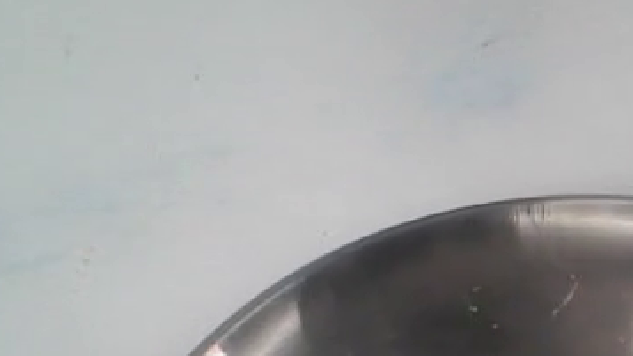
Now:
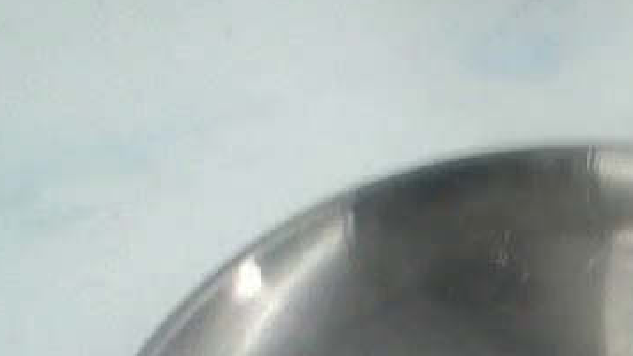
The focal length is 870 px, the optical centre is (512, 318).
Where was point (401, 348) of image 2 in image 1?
out of view
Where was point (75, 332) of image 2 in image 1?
out of view
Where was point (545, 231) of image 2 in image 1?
[514, 281]
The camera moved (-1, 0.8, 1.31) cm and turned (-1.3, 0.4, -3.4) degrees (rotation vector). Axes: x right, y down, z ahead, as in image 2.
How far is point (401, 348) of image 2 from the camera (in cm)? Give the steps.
Same point in image 1: out of view, so can't triangulate
Depth: about 21.5 cm
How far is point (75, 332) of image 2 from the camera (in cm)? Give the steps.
Same point in image 1: out of view, so can't triangulate
Depth: about 20.8 cm
